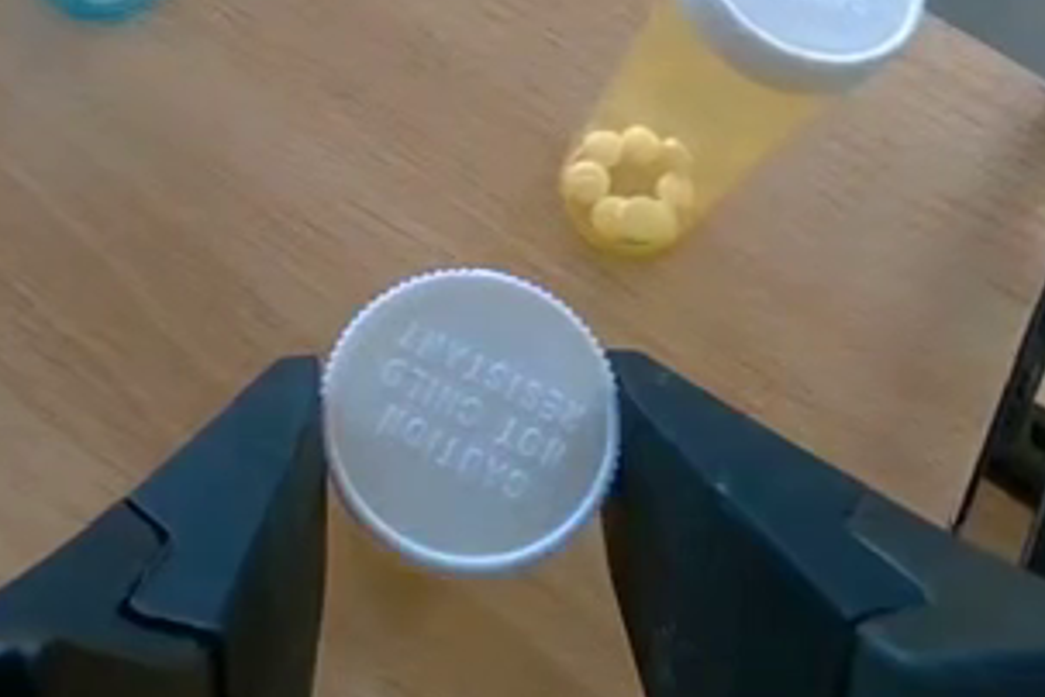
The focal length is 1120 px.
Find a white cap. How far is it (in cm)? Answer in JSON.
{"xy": [370, 436], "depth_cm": 9.6}
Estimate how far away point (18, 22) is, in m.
0.177
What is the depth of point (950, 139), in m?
0.191
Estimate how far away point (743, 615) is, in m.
0.072
